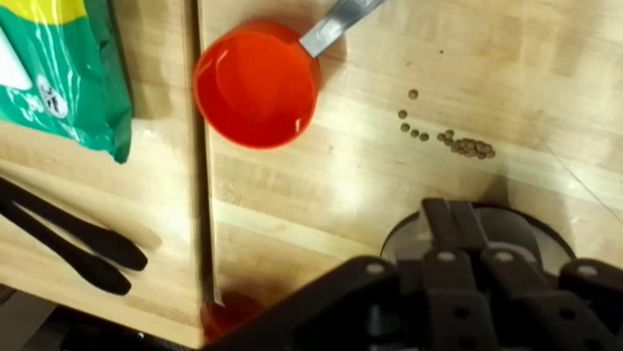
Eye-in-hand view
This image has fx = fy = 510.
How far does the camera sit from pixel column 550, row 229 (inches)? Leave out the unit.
13.7

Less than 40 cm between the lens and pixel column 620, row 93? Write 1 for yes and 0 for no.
1

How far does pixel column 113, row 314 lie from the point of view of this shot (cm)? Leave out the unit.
64.8

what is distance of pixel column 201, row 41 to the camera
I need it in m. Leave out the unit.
0.349

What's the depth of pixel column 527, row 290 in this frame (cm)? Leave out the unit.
10.7

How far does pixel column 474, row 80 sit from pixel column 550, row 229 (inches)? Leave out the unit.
5.1

